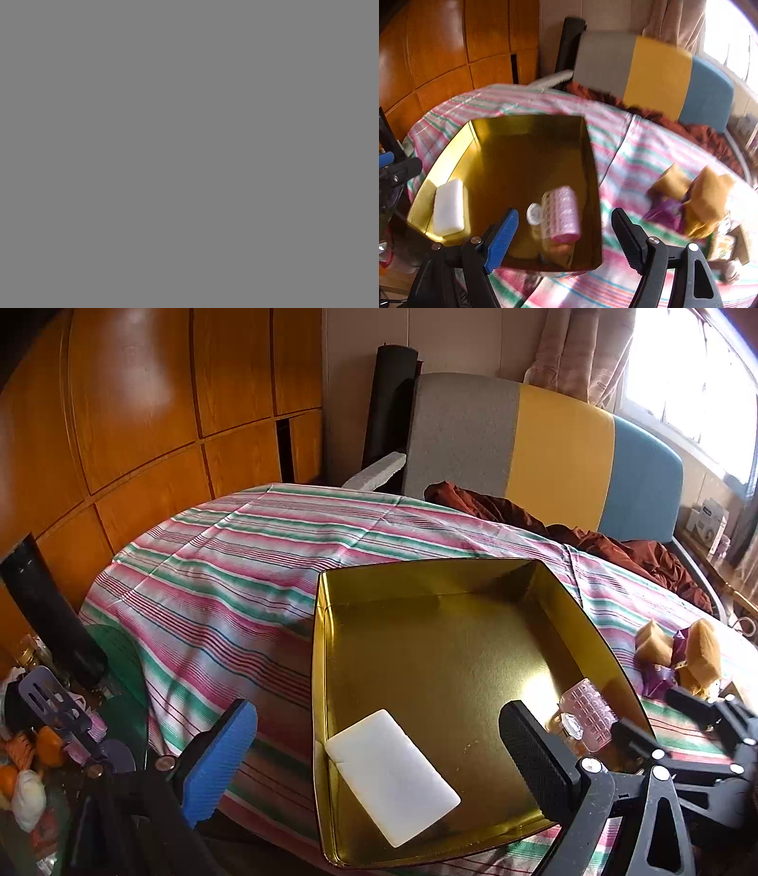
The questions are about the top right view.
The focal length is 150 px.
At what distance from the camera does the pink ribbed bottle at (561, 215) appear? about 15.9 centimeters
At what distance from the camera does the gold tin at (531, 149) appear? about 30.4 centimeters
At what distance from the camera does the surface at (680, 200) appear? about 19.1 centimeters
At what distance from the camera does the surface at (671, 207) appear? about 17.3 centimeters
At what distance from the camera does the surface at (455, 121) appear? about 41.5 centimeters
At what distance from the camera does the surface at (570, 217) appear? about 15.7 centimeters
